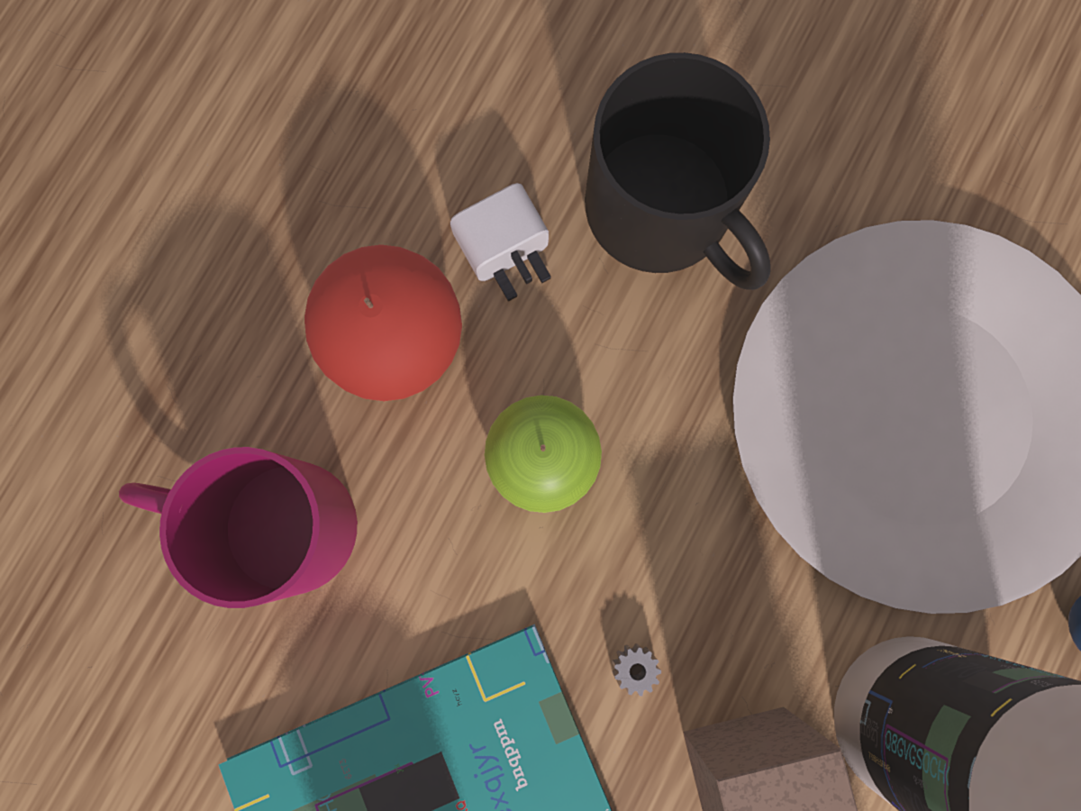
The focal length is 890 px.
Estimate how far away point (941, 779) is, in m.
0.355
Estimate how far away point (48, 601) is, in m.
0.494
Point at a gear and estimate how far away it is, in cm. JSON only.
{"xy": [643, 676], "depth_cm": 47.4}
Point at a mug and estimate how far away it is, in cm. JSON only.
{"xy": [678, 164], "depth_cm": 52.5}
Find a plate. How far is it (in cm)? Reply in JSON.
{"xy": [919, 415], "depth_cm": 50.4}
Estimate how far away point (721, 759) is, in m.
0.418
